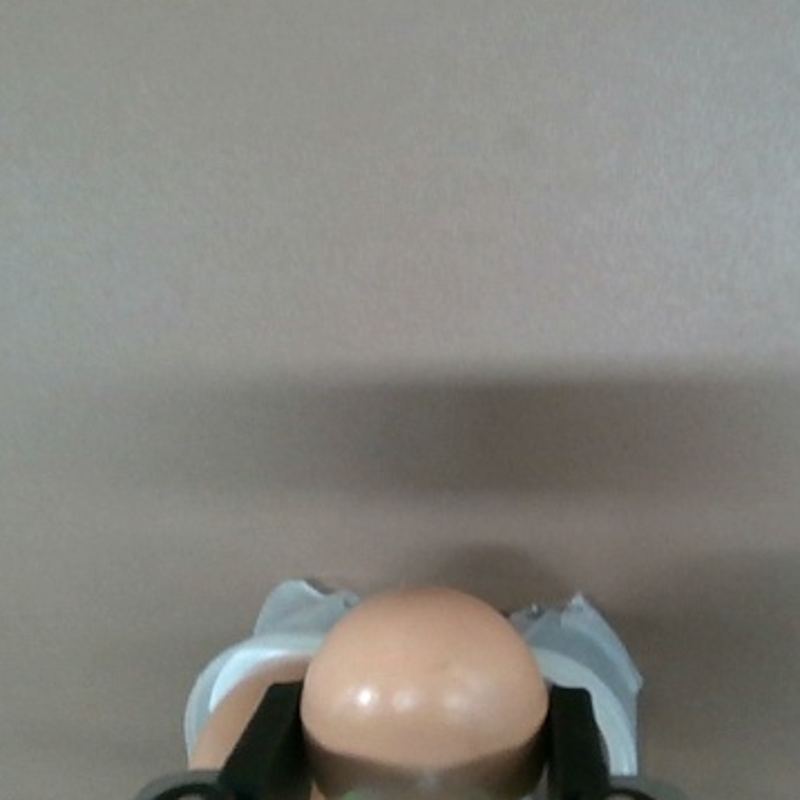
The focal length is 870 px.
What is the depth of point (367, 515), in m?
0.217
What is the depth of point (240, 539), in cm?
22.5
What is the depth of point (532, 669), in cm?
14.4
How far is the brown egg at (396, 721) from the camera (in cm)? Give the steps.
Real size ≈ 3.9 cm
Endpoints: (305, 721), (541, 721)
Apparent size = 541 - 305 = 236 px
Depth = focal length × real size / apparent size = 870 × 3.9 / 236 = 14.4 cm
